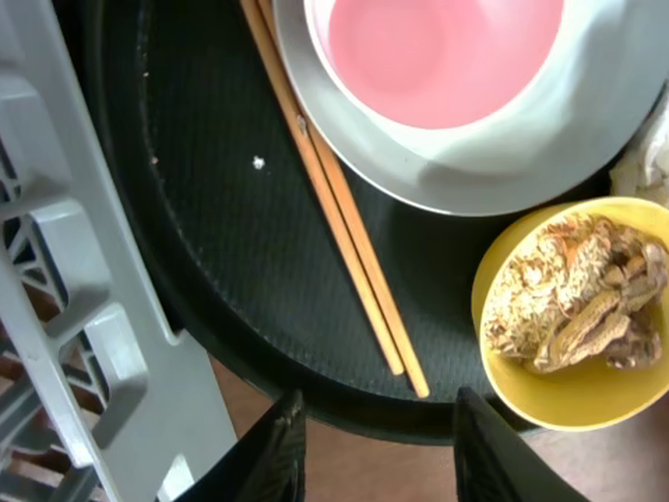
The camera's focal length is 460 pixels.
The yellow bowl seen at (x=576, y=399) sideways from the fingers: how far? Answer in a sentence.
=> With respect to the gripper tips, the lateral displacement of the yellow bowl is 104 mm to the right.
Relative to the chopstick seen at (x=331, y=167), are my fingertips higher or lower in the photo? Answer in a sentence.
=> In the photo, the fingertips appear lower than the chopstick seen at (x=331, y=167).
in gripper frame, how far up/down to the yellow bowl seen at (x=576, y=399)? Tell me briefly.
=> It's 106 mm down.
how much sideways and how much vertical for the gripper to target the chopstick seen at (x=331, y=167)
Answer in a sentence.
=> Depth aside, aligning with the chopstick seen at (x=331, y=167) needs a move of 24 mm to the left and 13 mm up.
